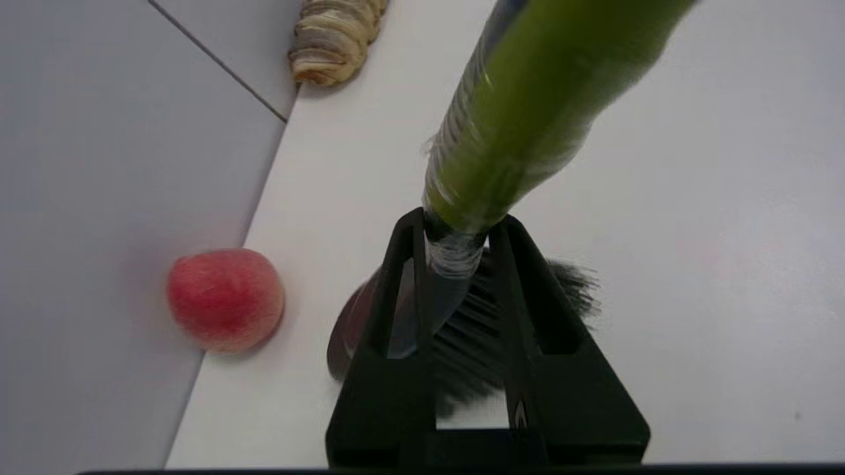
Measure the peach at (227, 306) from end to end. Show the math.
Actual span: about 7.2 cm
Edges: (217, 250), (237, 352)
Apparent span = sqrt((237 - 217)^2 + (352 - 250)^2) = 104 px
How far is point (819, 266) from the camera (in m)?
0.228
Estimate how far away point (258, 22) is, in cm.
33.8
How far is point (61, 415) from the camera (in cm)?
25.2
